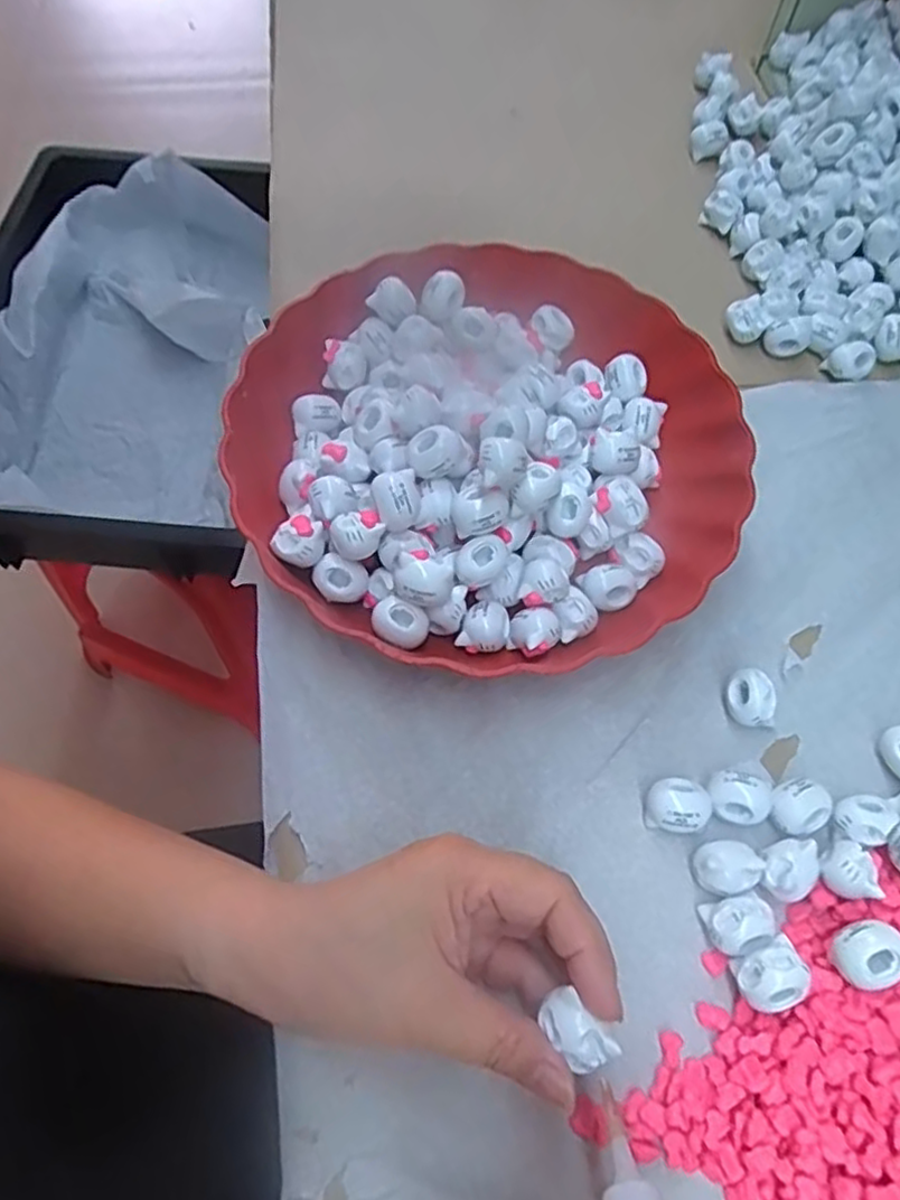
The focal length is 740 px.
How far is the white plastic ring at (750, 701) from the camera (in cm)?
33.3
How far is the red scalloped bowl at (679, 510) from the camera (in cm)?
36.0
